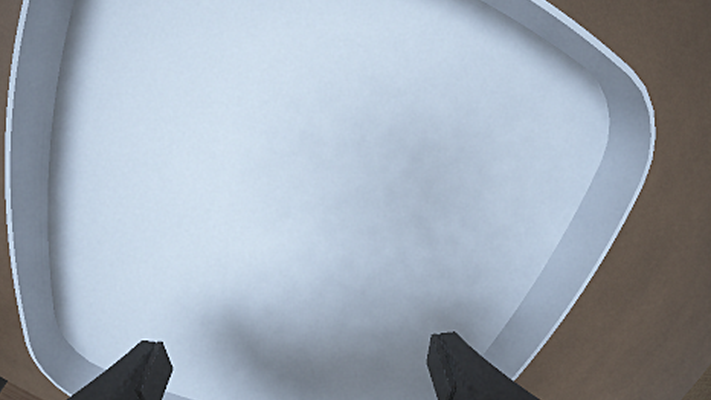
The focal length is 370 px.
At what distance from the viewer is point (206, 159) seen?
0.106 meters

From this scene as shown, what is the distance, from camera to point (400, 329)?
5.55 inches

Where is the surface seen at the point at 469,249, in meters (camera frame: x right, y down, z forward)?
(0.041, 0.018, 0.130)

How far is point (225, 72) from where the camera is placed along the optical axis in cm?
9.7

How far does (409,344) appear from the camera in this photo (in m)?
0.145

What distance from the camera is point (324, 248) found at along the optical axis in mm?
123

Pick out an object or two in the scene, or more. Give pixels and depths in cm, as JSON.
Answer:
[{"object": "tray", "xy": [304, 176], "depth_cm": 11.2}]

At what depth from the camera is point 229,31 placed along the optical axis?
3.66 inches

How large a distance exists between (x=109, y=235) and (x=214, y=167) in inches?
1.97

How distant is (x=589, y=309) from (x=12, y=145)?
244 mm

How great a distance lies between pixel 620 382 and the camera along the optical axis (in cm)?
19.8

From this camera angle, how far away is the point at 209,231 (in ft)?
0.379

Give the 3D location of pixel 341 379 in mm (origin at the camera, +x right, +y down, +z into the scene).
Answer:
(-5, 78, 149)

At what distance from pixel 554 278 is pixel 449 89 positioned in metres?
0.084
